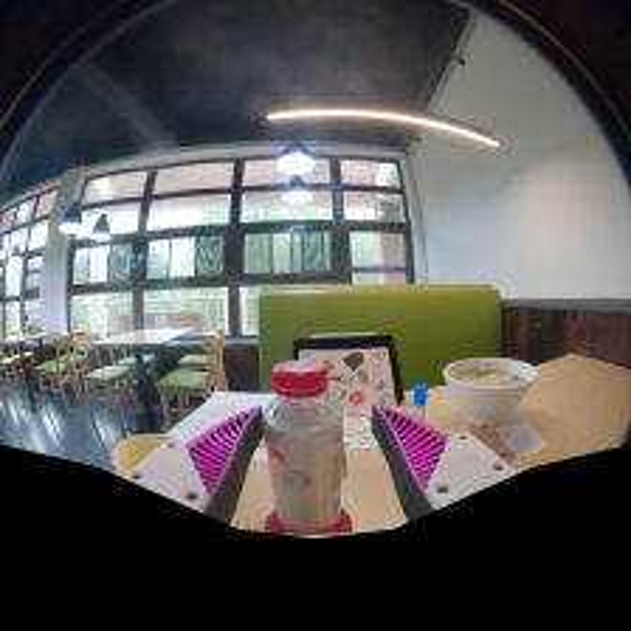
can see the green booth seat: Yes
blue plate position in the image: Blue plate not found
